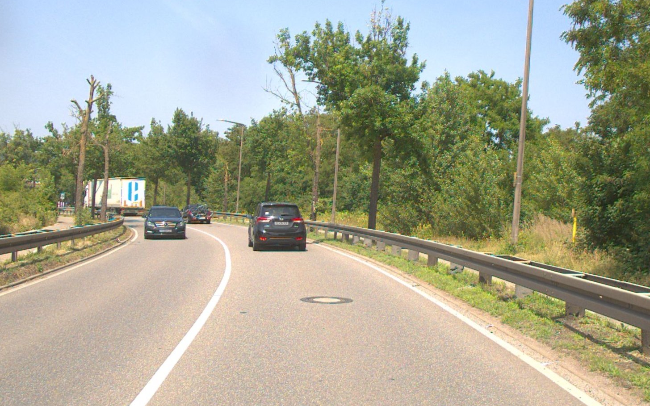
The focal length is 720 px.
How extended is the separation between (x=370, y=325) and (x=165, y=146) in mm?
63339

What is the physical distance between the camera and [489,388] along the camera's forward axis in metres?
6.23

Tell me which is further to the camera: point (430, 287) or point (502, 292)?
point (430, 287)

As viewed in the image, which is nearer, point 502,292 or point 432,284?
point 502,292

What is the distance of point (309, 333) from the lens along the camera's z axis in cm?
858

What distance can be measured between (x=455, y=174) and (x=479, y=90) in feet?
70.7

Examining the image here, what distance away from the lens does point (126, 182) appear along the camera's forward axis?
76.9 metres

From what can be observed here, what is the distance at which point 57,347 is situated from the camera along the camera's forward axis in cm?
789

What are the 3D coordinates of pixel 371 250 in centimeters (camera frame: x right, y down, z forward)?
(142, 138, 2182)

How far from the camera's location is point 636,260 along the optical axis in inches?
551

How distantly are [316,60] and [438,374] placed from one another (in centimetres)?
2058

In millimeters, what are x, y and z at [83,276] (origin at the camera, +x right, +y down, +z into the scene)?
(-5039, 1467, 15244)

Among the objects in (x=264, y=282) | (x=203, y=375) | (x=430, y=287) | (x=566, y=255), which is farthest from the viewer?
(x=566, y=255)

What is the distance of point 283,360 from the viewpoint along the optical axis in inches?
281

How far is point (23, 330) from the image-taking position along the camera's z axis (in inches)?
347

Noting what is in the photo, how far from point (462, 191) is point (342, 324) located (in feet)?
78.4

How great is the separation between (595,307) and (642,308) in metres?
0.96

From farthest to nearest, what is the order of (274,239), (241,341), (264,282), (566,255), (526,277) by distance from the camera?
(274,239)
(566,255)
(264,282)
(526,277)
(241,341)

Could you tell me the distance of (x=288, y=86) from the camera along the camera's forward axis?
3856 cm

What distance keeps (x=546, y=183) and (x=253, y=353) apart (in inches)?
954

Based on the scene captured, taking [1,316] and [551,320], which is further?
[1,316]

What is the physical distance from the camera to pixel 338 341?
8.08 m

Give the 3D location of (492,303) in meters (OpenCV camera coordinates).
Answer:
(2.40, 1.37, 10.28)
